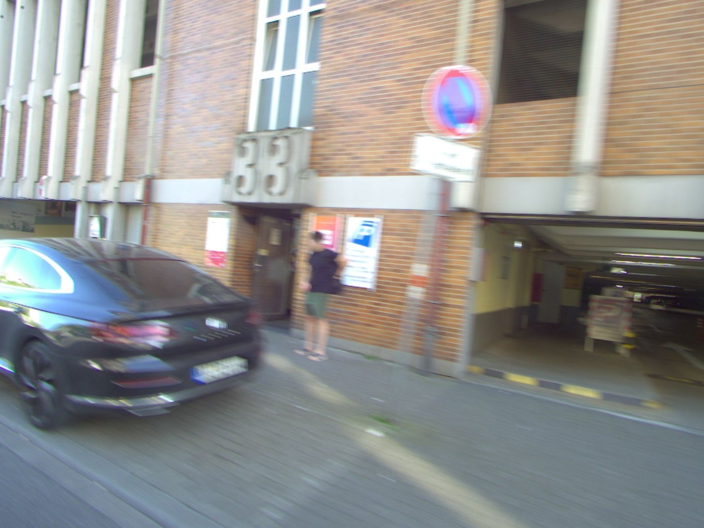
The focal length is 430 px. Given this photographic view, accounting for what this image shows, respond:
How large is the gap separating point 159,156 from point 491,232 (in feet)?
22.2

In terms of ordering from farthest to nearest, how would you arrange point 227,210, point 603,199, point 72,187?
1. point 72,187
2. point 227,210
3. point 603,199

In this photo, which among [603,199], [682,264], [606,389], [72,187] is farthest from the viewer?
[682,264]

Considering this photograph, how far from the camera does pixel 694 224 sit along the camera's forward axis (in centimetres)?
507

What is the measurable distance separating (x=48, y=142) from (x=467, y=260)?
11.8m

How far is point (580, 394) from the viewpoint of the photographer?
18.4 feet

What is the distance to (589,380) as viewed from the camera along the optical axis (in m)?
6.09

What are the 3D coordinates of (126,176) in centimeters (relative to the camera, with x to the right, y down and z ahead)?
(-517, -194, 972)

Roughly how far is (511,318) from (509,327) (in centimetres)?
21

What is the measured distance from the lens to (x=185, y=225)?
27.7ft

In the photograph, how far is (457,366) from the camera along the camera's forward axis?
5767 mm

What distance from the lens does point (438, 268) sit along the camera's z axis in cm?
575

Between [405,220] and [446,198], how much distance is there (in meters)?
0.73

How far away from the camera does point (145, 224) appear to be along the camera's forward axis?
883 cm

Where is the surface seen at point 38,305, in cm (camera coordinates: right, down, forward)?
(-247, 31, 328)

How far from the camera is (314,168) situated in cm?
702

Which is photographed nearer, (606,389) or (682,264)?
(606,389)

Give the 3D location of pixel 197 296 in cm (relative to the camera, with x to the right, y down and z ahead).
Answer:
(-130, 26, 359)

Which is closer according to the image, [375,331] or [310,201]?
[375,331]

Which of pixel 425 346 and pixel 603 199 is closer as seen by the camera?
pixel 603 199

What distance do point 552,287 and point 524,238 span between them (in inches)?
222

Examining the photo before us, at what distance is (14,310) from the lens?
11.1 ft

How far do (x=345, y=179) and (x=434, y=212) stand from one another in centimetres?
153
